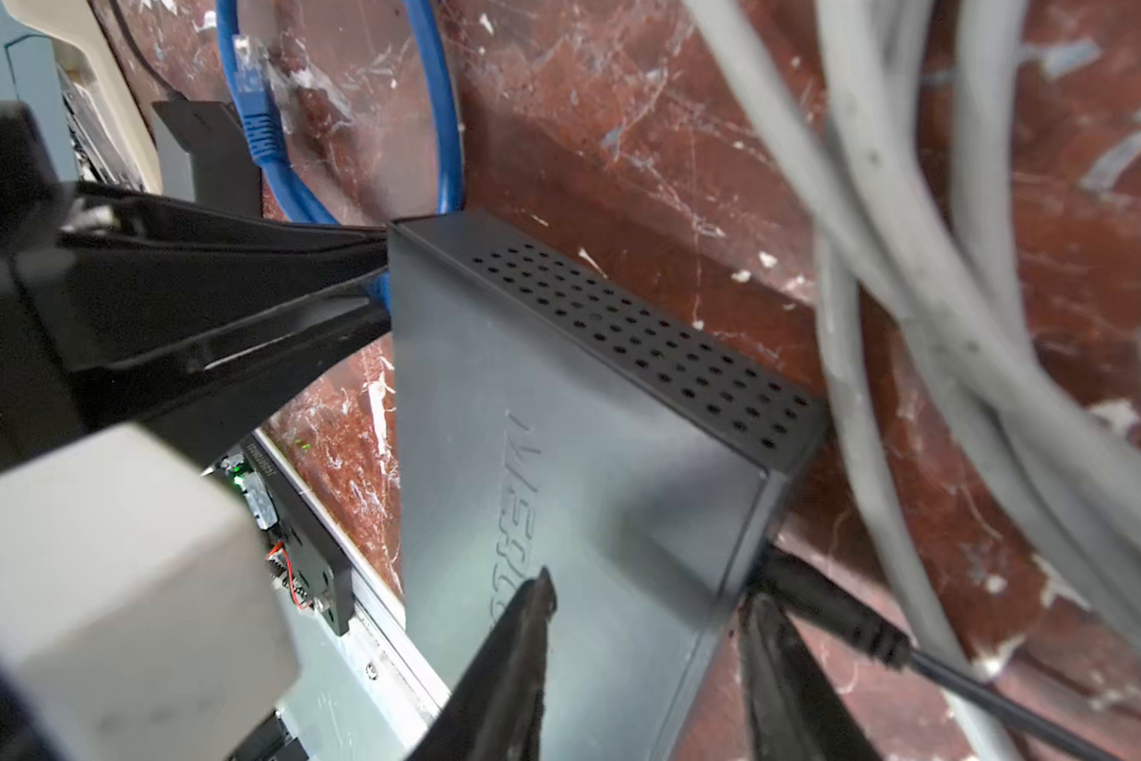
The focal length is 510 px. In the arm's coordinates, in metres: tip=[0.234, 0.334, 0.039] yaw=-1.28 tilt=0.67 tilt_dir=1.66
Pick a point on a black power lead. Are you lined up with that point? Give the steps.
Black power lead: pixel (854, 632)
Where the gripper would land if lowered vertically: (644, 589)
Gap right in the picture ≈ 0.035 m
Gap up in the picture ≈ 0.002 m
Picture right, in the arm's axes = (cos(yaw), sin(yaw)) = (cos(-1.28), sin(-1.28)) = (0.287, -0.958)
Picture up, in the arm's axes = (-sin(yaw), cos(yaw)) = (0.958, 0.287)
Move = gap right × picture right + gap up × picture up = 0.035 × (0.287, -0.958) + 0.002 × (0.958, 0.287) = (0.012, -0.033) m
New position = tip + move = (0.234, 0.334) + (0.012, -0.033) = (0.246, 0.301) m
Length of the move = √(0.012² + (-0.033)²) = 0.035 m
Lined up (within 0.02 m)? 0.035 ≥ 0.02, so no
